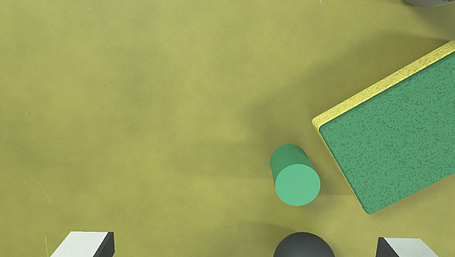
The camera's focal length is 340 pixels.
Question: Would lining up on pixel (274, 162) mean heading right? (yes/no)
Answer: Yes

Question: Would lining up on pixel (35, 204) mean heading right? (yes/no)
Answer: No

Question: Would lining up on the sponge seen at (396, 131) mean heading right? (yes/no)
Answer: Yes

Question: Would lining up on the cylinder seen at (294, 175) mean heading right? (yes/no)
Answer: Yes

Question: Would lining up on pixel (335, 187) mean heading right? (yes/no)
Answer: Yes

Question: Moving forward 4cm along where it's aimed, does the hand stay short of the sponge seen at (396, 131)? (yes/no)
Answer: Yes

